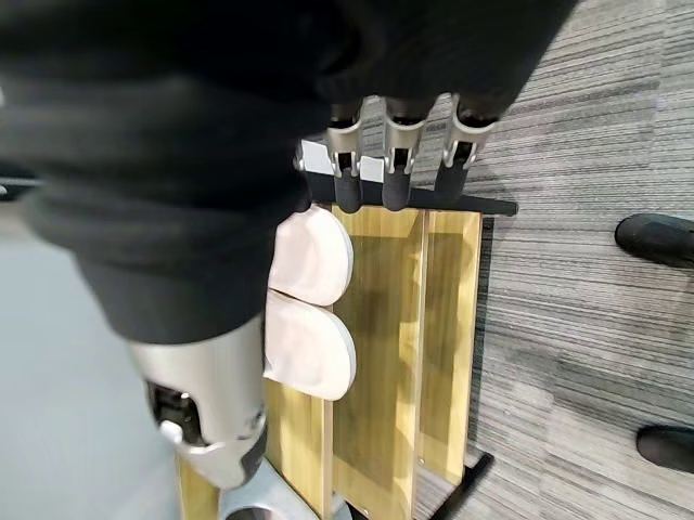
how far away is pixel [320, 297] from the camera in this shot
I'd estimate 0.350 m.
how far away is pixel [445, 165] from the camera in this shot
I'd estimate 0.153 m.
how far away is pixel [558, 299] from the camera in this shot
I'd estimate 0.613 m.
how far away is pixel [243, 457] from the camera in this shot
I'd estimate 0.074 m.
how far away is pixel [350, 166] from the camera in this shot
I'd estimate 0.153 m.
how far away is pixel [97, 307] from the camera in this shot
I'd estimate 0.419 m.
